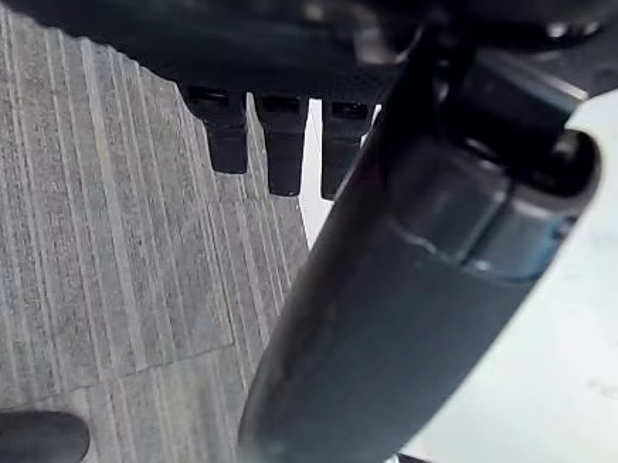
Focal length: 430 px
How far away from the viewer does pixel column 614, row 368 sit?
About 342 millimeters

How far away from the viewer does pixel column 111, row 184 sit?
About 660 millimeters

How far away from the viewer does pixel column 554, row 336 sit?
About 385 millimeters

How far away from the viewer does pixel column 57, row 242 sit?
About 620 millimeters

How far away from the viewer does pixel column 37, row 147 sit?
About 629 millimeters

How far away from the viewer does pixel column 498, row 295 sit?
About 51 millimeters

